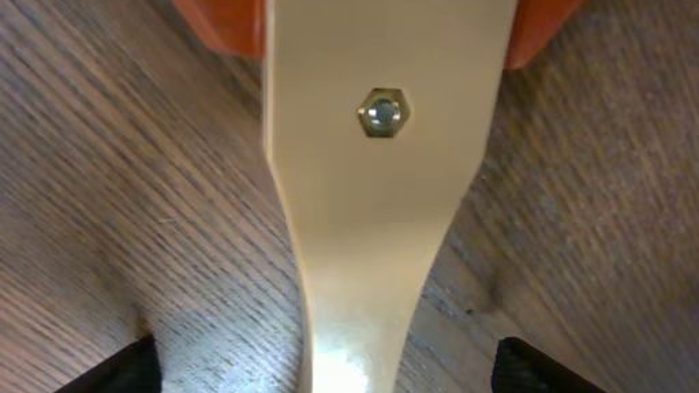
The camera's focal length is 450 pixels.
Question: Determine the distance from point (295, 236) to point (539, 201). In cm, please. Tell me briefly.
Answer: Around 5.5 cm, point to point.

Question: Between point (467, 201) and point (451, 141), which is further from where the shot was taken? Answer in a sentence.
Answer: Point (467, 201), it's more distant.

Question: which of point (539, 201) and point (295, 236) does the camera see from farther away
Answer in a sentence.
Answer: I think point (539, 201).

Question: How far away does point (228, 235) sit from the point where this was shot, in cm? Answer in a sentence.
Answer: It's roughly 8.6 cm from the lens.

Question: Pick the nearer of point (14, 111) and point (610, 212). Answer in a sentence.
Answer: Point (14, 111) is nearer.

